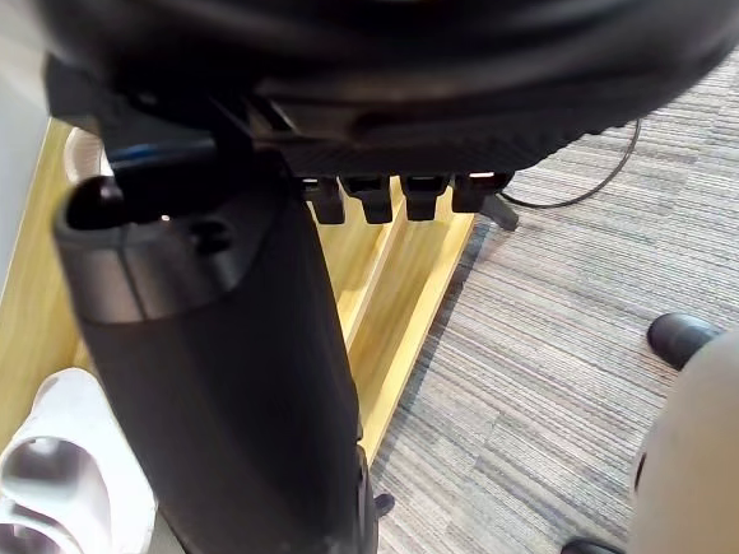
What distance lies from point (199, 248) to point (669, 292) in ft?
1.947

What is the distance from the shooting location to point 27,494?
0.332 meters

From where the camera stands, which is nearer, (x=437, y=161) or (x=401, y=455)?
(x=437, y=161)

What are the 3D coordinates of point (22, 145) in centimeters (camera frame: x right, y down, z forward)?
(-32.0, -12.1, 35.8)

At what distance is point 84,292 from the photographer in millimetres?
49

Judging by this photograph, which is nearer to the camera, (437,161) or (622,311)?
(437,161)

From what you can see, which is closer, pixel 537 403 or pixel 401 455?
pixel 537 403

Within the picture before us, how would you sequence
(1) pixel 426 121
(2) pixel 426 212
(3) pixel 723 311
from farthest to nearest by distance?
(3) pixel 723 311 → (2) pixel 426 212 → (1) pixel 426 121

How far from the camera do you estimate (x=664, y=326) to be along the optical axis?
46.8 centimetres

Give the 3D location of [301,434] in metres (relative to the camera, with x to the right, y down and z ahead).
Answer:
(-0.011, 0.026, 0.062)

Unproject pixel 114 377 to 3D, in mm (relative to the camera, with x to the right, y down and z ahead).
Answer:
(-34, 13, 52)

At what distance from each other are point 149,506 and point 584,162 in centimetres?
65.3

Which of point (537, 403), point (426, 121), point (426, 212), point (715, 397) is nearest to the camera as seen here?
point (426, 121)

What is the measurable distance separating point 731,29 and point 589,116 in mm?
16

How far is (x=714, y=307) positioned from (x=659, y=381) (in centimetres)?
11.1

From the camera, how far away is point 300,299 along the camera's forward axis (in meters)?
0.060

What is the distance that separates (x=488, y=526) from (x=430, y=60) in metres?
0.684

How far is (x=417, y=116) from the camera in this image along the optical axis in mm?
50

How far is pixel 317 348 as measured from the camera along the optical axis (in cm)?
6.4

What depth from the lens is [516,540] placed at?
21.43 inches

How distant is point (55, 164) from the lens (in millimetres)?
352

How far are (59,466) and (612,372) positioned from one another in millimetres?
621

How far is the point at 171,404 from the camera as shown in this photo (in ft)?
0.170
